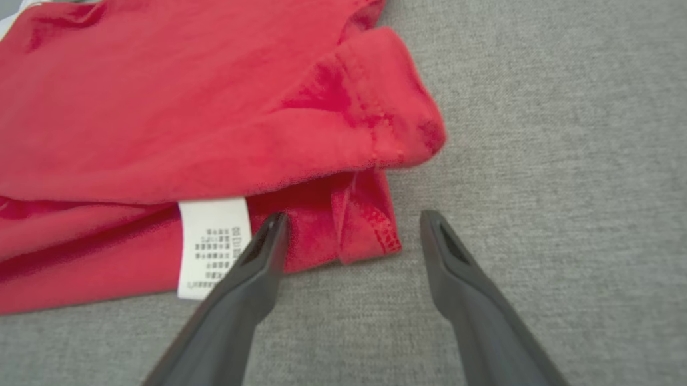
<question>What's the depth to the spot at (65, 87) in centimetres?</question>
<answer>19.8</answer>
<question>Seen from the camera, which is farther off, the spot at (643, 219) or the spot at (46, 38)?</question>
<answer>spot at (46, 38)</answer>
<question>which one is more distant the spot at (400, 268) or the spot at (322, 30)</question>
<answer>spot at (322, 30)</answer>
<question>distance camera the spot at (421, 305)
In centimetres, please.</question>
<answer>9.9</answer>
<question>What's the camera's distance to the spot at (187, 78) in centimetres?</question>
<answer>17.1</answer>
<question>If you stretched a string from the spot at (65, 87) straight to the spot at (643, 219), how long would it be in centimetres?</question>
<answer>29.1</answer>
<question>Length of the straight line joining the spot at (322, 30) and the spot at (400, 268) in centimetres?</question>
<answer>12.7</answer>
